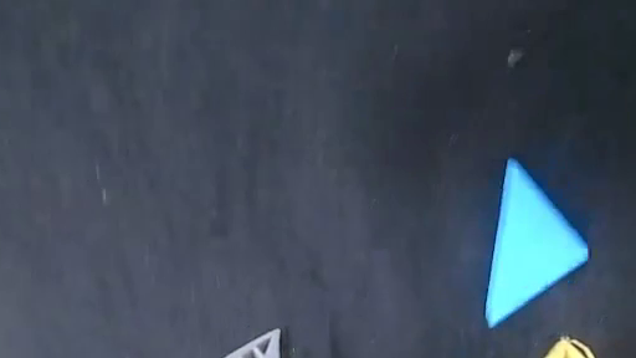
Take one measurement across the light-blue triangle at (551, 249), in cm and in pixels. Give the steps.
Physical span ≈ 2.5 cm
Edge pixels: (495, 241), (586, 255)
Apparent span = √((586 − 495)² + (255 − 241)²) = 92 px
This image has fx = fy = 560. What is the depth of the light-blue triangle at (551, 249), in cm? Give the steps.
Distance from the camera = focal length × physical span / apparent span = 560 × 2.5 / 92 = 15.2 cm
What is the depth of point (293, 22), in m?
0.158
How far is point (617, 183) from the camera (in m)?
0.156
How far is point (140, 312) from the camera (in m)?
0.193
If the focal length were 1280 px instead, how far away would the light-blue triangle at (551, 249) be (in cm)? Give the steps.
Distance from the camera = focal length × physical span / apparent span = 1280 × 2.5 / 92 = 34.8 cm
